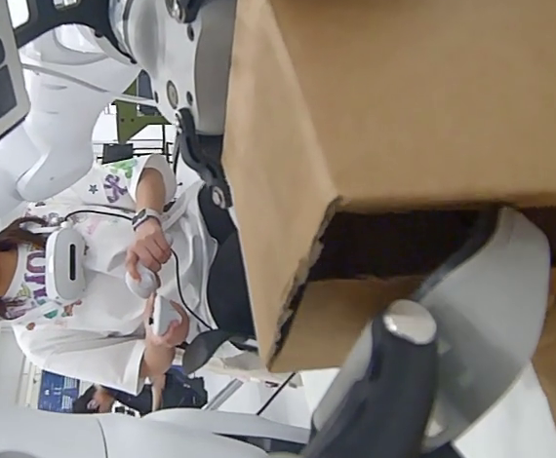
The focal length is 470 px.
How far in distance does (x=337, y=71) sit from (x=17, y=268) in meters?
0.988

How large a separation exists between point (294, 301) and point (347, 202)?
36mm

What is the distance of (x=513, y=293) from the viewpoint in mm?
88

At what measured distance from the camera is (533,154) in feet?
0.292

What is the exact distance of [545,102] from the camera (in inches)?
3.81

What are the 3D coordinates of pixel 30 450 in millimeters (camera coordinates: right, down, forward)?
(-236, 217, 425)

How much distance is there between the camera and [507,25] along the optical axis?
0.109 metres

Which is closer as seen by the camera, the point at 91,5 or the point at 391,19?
the point at 391,19

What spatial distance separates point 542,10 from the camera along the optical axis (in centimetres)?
11.4

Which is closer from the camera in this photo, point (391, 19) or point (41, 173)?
point (391, 19)

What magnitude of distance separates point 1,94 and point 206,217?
81.0cm

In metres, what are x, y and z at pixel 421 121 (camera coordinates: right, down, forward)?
(0.026, -0.020, 0.090)

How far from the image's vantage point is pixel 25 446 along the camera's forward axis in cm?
42.5

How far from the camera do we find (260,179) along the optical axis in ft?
0.391

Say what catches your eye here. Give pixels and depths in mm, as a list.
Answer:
- carton (481,98): 95 mm

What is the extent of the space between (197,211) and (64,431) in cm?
59.0

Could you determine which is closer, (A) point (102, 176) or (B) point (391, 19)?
(B) point (391, 19)

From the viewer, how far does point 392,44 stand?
101 millimetres
